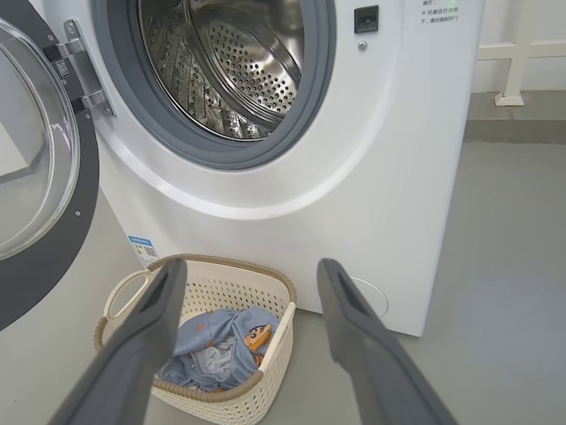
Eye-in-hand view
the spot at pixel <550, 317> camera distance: 55 cm
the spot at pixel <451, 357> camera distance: 51 cm
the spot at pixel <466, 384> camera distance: 48 cm
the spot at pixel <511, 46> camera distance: 93 cm
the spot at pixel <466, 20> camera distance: 28 cm
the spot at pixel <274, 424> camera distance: 46 cm
